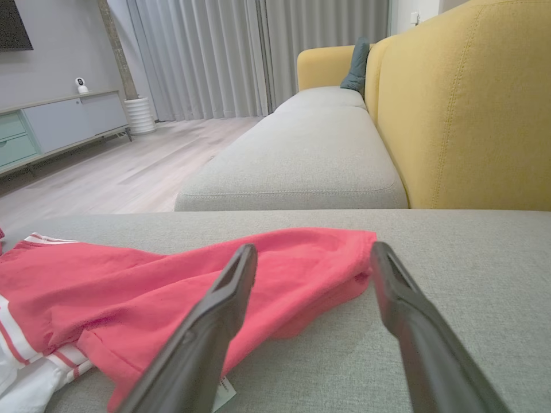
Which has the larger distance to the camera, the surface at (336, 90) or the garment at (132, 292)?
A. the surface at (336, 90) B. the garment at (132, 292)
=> A
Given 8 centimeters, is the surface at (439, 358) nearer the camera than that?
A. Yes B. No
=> A
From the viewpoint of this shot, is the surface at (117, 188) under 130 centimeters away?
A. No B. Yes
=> A
